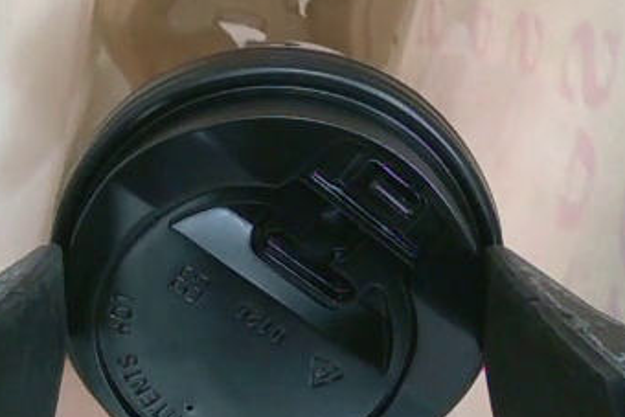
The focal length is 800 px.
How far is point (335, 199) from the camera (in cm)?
13.3
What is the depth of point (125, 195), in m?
0.133
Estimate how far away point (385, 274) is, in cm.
13.4
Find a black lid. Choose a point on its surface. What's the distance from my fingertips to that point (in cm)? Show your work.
Where the fingertips would meet: at (279, 262), depth ≈ 14.9 cm
Black lid: at (274, 215), depth ≈ 13.4 cm
Ahead = object depth - fingertip depth = 13.4 - 14.9 = -1.5 cm
Right of the fingertips ≈ 0.0 cm
Down from the fingertips ≈ -1.0 cm
Straight-line distance = √(ahead² + right² + down²) = √((-1.5)² + 0.0² + (-1.0)²) = 1.8 cm
